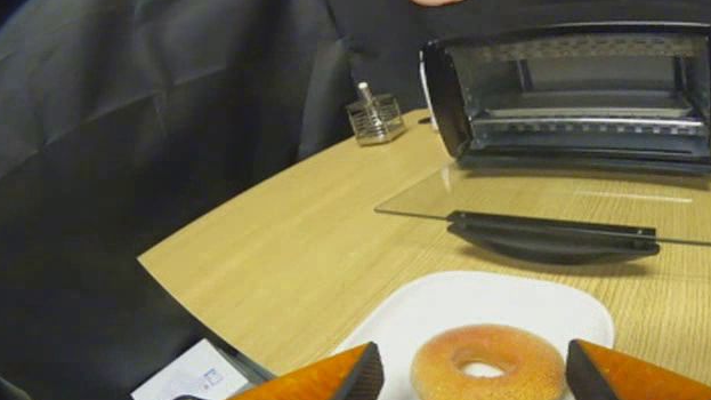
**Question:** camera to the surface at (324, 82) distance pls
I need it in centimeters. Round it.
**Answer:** 109 centimeters

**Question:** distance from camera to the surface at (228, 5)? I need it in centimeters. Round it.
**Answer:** 87 centimeters

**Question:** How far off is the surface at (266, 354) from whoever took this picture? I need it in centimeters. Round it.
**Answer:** 26 centimeters

